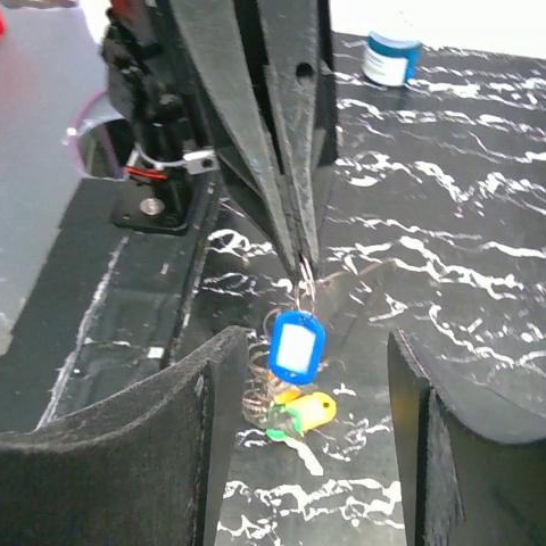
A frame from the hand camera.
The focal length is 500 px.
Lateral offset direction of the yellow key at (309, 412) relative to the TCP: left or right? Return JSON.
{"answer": "left"}
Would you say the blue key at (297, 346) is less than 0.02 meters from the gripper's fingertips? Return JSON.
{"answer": false}
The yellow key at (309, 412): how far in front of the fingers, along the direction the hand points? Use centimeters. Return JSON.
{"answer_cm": 7.0}
